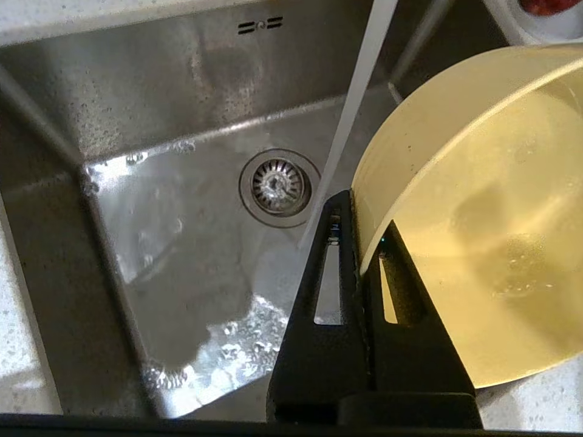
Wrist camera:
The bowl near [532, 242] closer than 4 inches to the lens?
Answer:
No.
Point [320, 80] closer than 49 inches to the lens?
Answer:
Yes.
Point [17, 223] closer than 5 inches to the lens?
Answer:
No.
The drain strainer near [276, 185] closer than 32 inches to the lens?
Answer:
Yes.
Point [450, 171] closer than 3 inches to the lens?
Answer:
No.
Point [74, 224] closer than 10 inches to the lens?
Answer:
No.
